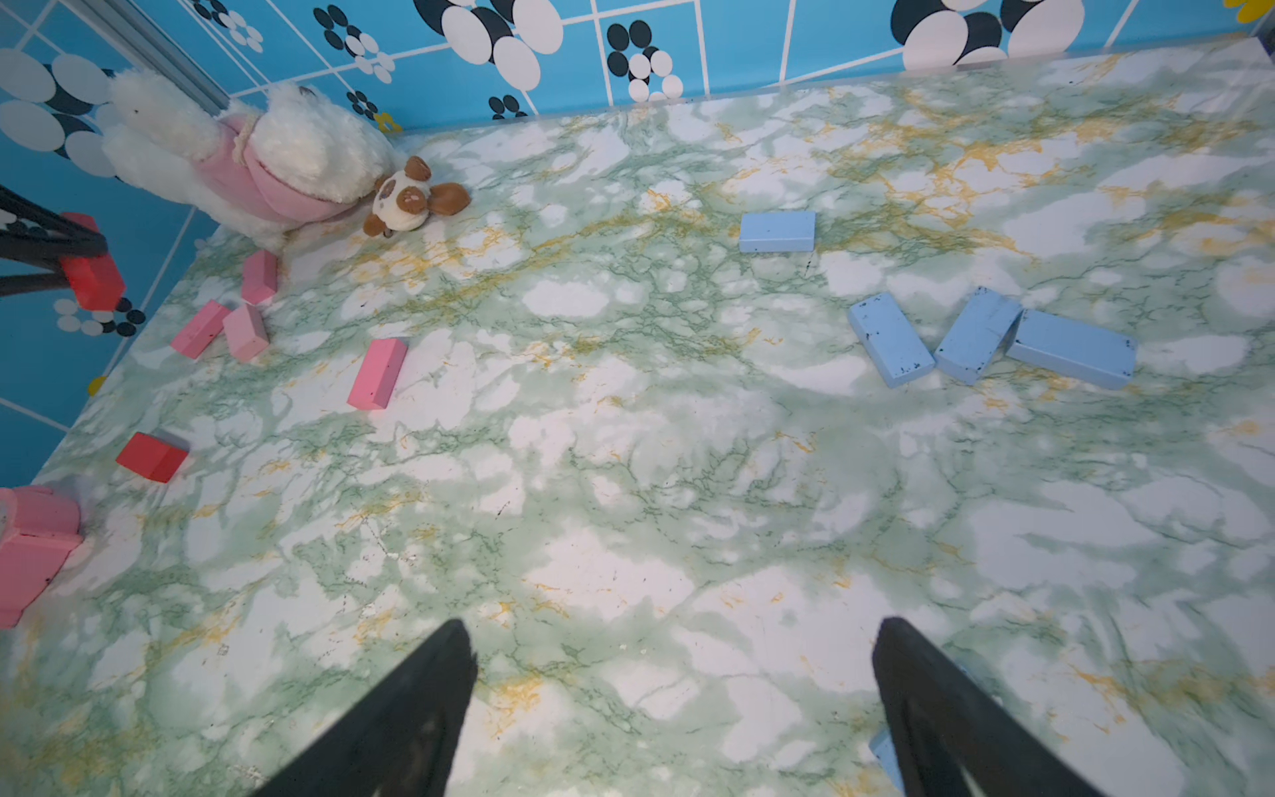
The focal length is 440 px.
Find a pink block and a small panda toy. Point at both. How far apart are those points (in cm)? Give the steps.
Pink block: pixel (378, 374), depth ≈ 38.9 cm
Small panda toy: pixel (405, 203), depth ≈ 46.0 cm
Gap across the image ≈ 16.9 cm
Depth gap = 46.0 - 38.9 = 7.1 cm
Total distance = sqrt(gap across the image^2 + depth gap^2) = sqrt(16.9^2 + 7.1^2) = 18.3 cm
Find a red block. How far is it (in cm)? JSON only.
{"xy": [148, 455], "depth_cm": 40.1}
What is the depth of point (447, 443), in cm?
35.9
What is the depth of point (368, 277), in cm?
47.2
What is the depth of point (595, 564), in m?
0.292
